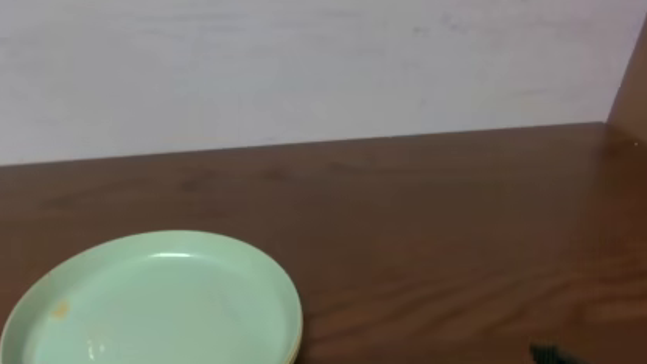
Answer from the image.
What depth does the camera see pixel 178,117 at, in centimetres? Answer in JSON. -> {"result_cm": 58.0}
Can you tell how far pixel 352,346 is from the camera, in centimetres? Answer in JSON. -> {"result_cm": 33.3}
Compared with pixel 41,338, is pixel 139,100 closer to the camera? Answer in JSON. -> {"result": false}
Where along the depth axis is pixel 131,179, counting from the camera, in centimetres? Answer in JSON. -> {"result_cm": 53.0}
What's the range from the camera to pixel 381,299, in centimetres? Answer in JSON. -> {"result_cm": 37.7}
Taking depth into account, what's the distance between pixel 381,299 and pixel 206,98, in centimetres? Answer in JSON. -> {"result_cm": 32.6}
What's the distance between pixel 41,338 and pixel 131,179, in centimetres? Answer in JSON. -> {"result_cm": 25.2}
